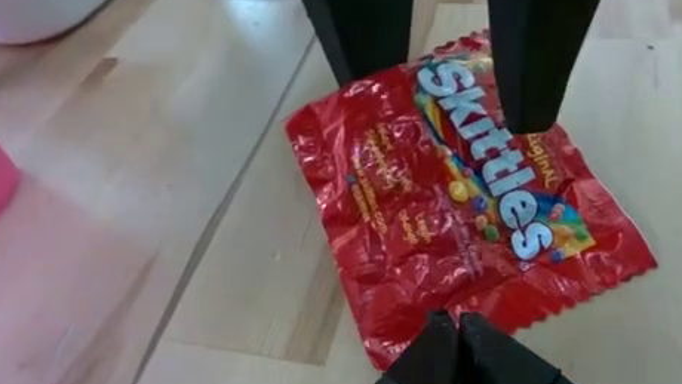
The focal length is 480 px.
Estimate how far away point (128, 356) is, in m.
0.113
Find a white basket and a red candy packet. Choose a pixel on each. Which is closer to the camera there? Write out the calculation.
White basket: at (11, 11), depth ≈ 19.0 cm
Red candy packet: at (475, 221), depth ≈ 11.3 cm
Comparison: 11.3 < 19.0
Closer: red candy packet
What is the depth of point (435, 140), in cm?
11.9
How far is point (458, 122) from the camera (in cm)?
12.1
